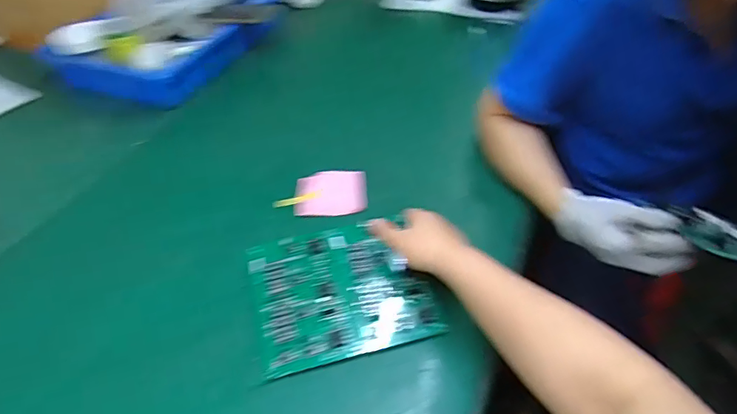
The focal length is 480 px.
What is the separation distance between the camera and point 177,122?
86.7cm

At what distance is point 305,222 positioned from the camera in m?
0.688

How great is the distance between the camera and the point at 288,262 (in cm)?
58.7

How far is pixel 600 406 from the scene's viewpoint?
35.0 cm

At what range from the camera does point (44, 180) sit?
75.7 centimetres

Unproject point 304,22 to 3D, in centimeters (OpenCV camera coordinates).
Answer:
(-14.7, -42.4, 110.4)

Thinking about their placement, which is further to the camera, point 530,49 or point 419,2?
point 419,2

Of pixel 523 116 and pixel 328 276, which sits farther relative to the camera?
pixel 523 116

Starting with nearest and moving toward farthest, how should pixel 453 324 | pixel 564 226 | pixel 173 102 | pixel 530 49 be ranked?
pixel 453 324, pixel 564 226, pixel 530 49, pixel 173 102

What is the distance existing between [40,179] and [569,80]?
0.813m

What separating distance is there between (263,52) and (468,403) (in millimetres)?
820

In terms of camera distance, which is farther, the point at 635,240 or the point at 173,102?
the point at 173,102

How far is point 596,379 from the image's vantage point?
35.4 cm

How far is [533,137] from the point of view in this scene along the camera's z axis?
68.5cm

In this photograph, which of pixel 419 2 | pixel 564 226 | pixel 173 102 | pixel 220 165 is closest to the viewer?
pixel 564 226

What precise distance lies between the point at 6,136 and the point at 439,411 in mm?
832

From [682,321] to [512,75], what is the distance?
0.782 metres

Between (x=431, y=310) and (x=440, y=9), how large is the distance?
2.811 feet

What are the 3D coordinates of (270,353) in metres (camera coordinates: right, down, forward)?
(-0.105, 0.157, 0.525)

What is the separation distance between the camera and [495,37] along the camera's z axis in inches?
43.74

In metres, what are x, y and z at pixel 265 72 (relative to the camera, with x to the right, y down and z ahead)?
(-0.215, -0.282, 1.009)

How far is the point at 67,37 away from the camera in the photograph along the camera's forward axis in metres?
0.892

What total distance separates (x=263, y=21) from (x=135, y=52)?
29.3 centimetres
